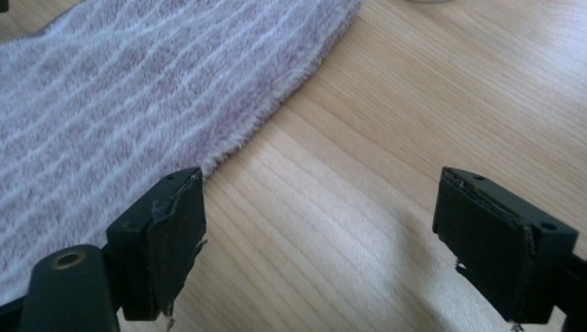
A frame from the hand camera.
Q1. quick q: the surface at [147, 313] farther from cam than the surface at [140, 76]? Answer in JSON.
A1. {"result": false}

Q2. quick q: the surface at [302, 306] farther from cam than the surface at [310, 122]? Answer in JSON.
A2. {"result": false}

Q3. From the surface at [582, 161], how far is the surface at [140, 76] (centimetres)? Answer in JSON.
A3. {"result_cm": 19.9}

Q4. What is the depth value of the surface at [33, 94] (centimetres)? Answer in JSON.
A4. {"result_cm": 14.4}

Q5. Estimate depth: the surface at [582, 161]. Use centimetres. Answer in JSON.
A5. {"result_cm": 12.4}

